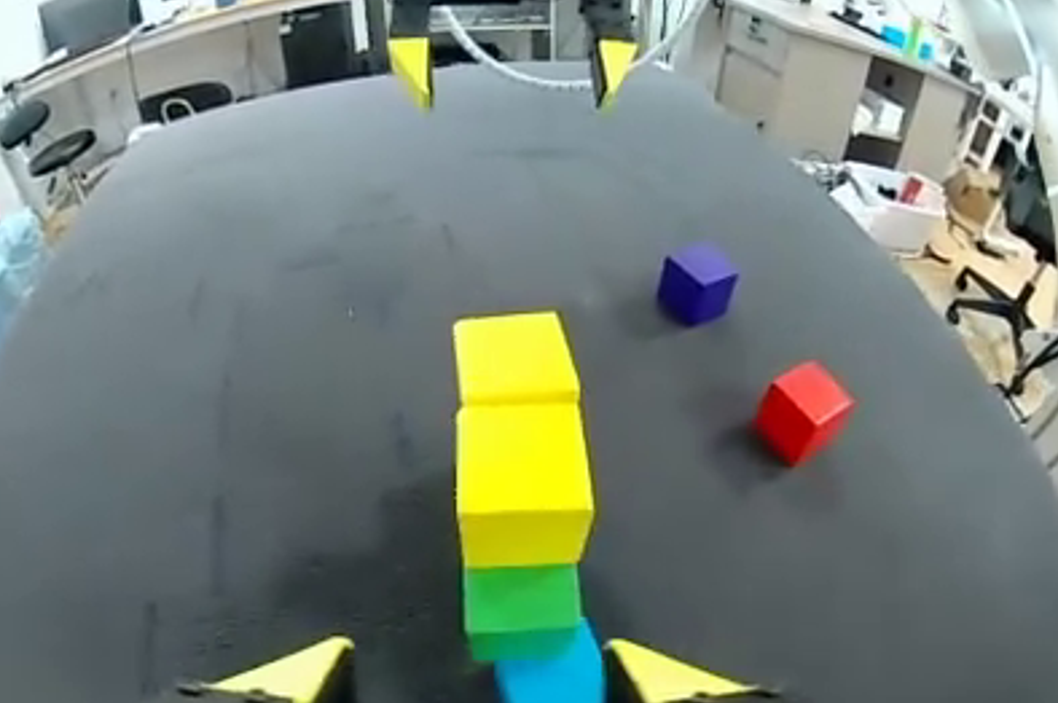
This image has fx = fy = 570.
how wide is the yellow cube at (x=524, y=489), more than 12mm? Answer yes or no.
yes
